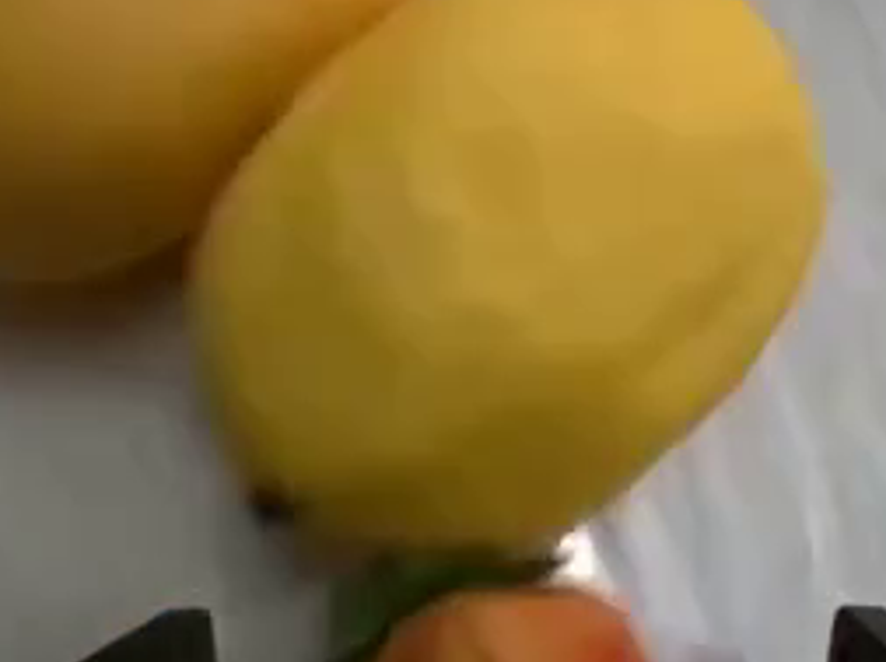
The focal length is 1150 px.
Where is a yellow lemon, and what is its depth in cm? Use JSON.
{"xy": [502, 253], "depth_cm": 9.1}
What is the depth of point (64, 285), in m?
0.137
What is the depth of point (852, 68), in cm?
14.6
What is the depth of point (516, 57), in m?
0.091
